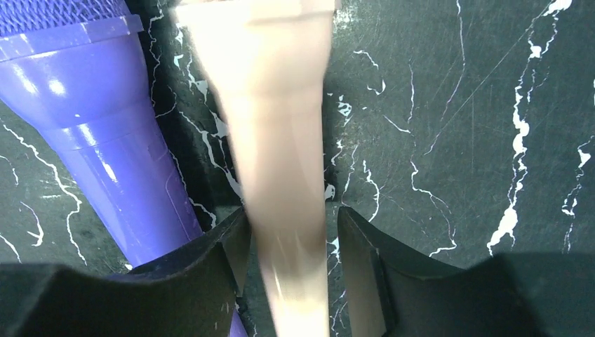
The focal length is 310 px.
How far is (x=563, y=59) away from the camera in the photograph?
13.7cm

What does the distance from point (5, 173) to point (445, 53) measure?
8.21 inches

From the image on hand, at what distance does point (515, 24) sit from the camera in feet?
0.423

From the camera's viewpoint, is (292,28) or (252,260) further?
(252,260)

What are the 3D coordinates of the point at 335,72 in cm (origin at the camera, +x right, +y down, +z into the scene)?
(1.6, -4.3, 13.2)

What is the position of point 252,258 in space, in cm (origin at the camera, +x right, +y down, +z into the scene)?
(-2.6, 5.0, 17.7)

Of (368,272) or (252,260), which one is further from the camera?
(252,260)

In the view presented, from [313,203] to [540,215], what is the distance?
14.8 cm

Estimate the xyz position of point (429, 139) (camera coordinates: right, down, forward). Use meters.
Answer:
(0.065, -0.016, 0.150)

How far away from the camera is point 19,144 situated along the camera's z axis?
0.136m

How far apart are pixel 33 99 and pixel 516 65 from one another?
0.185 m

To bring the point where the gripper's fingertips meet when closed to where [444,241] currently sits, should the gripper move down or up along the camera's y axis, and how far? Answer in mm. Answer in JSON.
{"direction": "down", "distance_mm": 23}

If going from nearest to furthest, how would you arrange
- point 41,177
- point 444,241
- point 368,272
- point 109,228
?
point 368,272
point 109,228
point 41,177
point 444,241

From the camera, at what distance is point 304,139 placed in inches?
4.35

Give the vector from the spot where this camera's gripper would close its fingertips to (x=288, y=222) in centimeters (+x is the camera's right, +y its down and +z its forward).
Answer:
(-0.2, 0.2, -2.5)

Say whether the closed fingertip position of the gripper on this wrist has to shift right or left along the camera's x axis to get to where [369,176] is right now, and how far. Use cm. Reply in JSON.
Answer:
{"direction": "right", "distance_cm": 3.9}

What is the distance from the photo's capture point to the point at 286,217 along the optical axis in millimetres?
123

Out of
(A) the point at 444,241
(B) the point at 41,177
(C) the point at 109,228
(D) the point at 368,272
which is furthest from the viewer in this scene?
(A) the point at 444,241

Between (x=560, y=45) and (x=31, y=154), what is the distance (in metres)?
0.245

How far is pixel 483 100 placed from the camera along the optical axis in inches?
5.65

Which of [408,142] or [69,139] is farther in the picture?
[408,142]

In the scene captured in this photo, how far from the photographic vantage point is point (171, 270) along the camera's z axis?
0.070 meters

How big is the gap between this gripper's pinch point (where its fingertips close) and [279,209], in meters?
0.029

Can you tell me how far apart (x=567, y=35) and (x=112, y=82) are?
0.184m

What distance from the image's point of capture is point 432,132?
149 mm

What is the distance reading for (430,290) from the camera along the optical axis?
0.147 feet
